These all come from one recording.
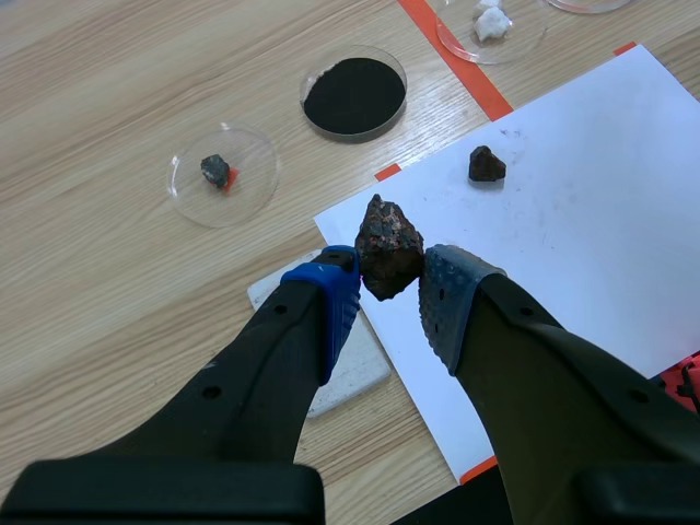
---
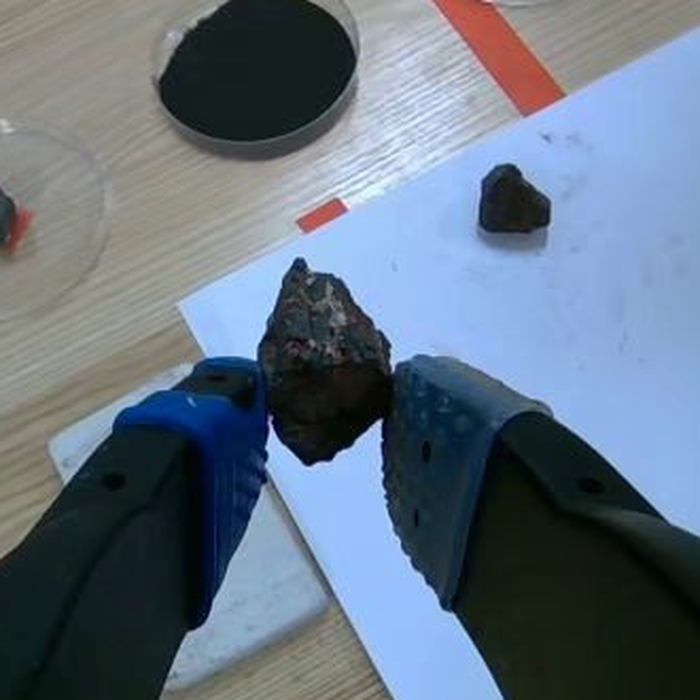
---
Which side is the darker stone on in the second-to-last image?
left
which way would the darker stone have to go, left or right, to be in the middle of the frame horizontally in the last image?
left
